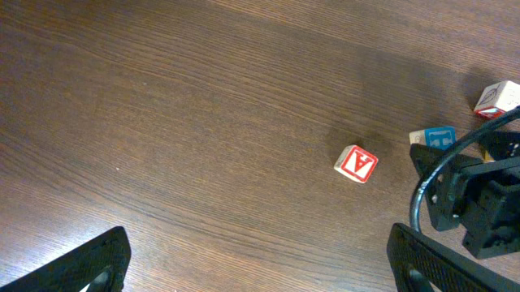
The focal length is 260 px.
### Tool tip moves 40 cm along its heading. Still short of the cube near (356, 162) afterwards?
No

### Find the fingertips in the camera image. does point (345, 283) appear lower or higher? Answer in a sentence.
In the camera image, point (345, 283) appears lower than the fingertips.

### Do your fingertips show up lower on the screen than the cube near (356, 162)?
Yes.

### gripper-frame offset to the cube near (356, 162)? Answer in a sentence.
The fingertips will meet the cube near (356, 162) after a gripper-frame move of 10 cm to the right, 6 cm down and 17 cm forward.

